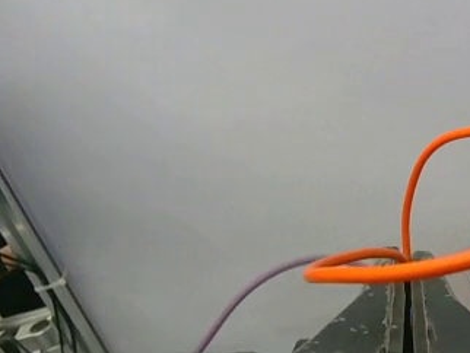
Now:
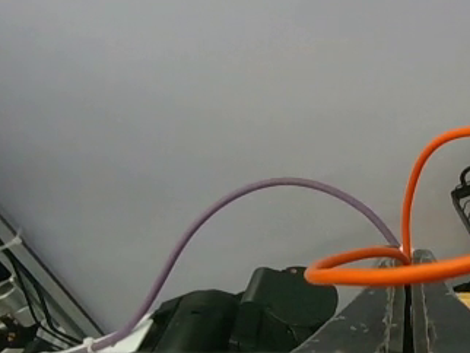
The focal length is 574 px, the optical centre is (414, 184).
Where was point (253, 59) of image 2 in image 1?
[304, 136]
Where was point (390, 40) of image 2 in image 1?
[431, 130]
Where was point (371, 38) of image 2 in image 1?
[414, 127]
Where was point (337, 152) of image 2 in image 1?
[370, 227]
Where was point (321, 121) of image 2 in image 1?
[359, 198]
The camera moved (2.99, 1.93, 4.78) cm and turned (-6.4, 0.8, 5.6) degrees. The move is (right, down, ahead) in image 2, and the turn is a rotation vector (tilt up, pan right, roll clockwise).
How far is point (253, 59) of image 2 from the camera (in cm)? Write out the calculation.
In image 1: (304, 136)
Lens distortion: small
Without the rotation = (304, 136) rotated by (6.4, -0.8, -5.6) degrees = (287, 82)
Parallax in x = 287 - 253 = 34 px
Pixels from centre = 287 - 414 = -127 px
Depth = (focal length * move right - pixels from centre * move ahead) / parallax = (574 * 2.99 - (-127) * 4.78) / 34 = (1716.26 - (-607.06)) / 34 = 2323.32 / 34 = 68.3 cm
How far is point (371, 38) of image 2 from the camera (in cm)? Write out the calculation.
In image 1: (414, 127)
Lens distortion: small
Without the rotation = (414, 127) rotated by (6.4, -0.8, -5.6) degrees = (397, 62)
Parallax in x = 397 - 371 = 26 px
Pixels from centre = 397 - 414 = -17 px
Depth = (focal length * move right - pixels from centre * move ahead) / parallax = (574 * 2.99 - (-17) * 4.78) / 26 = (1716.26 - (-81.26)) / 26 = 1797.52 / 26 = 69.1 cm
